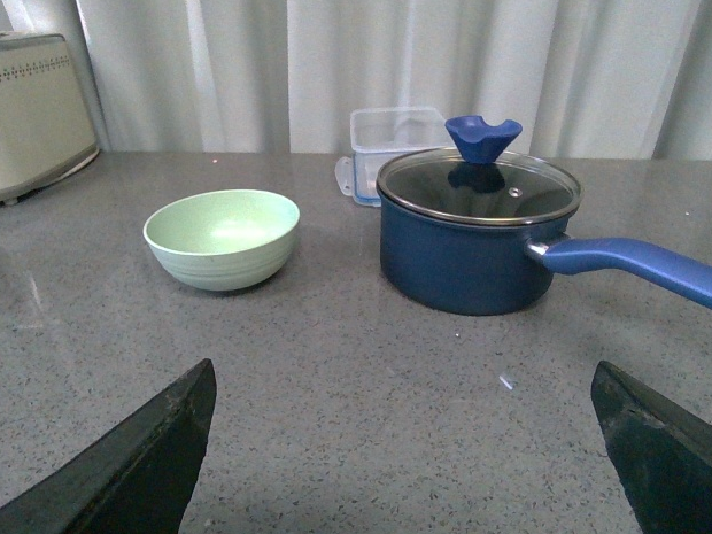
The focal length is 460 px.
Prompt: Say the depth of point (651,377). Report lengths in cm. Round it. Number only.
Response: 31

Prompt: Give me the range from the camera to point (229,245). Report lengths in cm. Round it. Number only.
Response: 45

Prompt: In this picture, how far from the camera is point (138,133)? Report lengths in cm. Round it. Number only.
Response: 74

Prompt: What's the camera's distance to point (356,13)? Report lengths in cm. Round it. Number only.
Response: 66

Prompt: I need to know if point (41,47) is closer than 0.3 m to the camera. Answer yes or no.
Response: no

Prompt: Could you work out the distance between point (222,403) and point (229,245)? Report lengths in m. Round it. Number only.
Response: 0.20

